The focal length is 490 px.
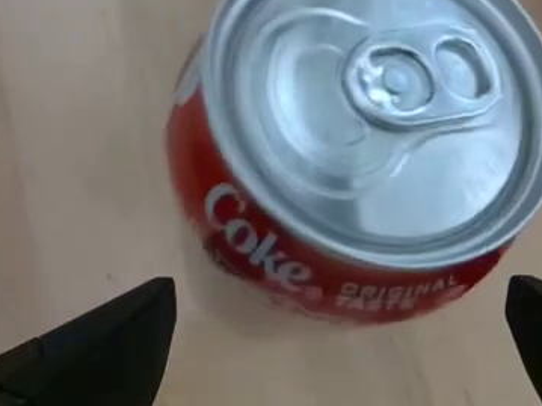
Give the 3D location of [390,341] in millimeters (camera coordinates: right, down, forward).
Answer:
(45, 52, 181)

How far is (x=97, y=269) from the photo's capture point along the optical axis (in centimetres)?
17.5

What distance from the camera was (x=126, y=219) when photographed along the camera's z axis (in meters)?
0.18

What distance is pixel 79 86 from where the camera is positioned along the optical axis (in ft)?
0.64

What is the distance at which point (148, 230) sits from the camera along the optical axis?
0.595 feet

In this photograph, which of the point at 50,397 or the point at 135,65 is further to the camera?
the point at 135,65

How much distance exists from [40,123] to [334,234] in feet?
0.45

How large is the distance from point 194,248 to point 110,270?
0.03m

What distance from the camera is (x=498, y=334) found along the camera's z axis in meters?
0.19

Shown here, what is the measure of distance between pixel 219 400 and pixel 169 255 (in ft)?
0.17

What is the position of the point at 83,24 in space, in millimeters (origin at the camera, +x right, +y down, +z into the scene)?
(-75, -71, 202)

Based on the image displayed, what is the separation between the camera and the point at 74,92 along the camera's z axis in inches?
7.60

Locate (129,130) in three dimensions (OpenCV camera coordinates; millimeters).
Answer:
(-54, -28, 192)

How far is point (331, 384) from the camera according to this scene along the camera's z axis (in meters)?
0.17

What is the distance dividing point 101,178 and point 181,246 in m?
0.04

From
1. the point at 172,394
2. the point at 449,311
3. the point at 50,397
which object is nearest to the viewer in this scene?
the point at 50,397

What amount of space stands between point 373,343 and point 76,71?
15.4cm

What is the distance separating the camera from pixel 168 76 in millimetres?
201

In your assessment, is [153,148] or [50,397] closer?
[50,397]

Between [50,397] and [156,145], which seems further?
[156,145]

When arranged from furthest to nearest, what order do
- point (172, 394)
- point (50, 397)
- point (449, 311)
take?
point (449, 311) → point (172, 394) → point (50, 397)

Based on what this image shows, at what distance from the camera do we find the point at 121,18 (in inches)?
8.07
